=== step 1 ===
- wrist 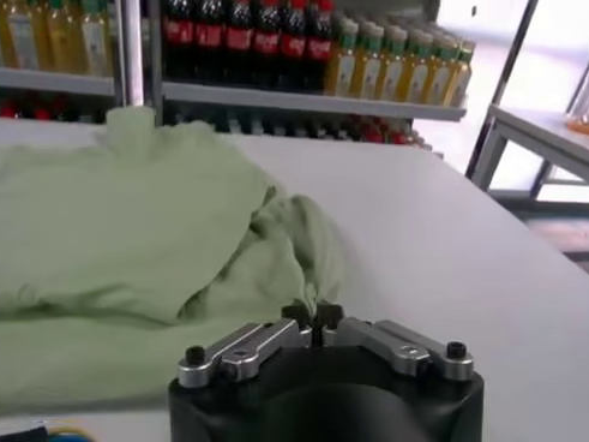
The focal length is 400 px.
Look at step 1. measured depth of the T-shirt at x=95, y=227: 31.9 cm.
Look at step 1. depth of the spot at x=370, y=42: 106.5 cm.
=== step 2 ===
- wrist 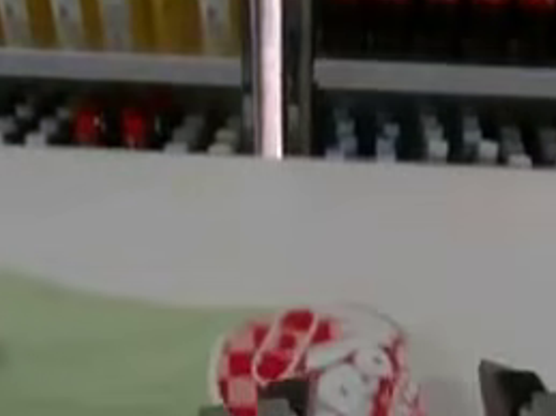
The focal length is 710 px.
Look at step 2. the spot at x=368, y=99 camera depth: 131.4 cm.
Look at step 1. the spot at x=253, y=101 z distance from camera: 105.2 cm.
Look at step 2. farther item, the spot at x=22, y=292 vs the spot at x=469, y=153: The spot at x=469, y=153.
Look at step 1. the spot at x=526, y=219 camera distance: 228.4 cm.
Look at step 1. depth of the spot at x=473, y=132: 185.8 cm.
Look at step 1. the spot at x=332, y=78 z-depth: 109.6 cm.
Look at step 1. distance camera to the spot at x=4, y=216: 31.9 cm.
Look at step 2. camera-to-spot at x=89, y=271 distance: 43.3 cm.
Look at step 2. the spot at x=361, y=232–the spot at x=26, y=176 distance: 24.9 cm.
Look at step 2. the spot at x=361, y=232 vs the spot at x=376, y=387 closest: The spot at x=376, y=387.
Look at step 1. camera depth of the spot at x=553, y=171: 230.1 cm.
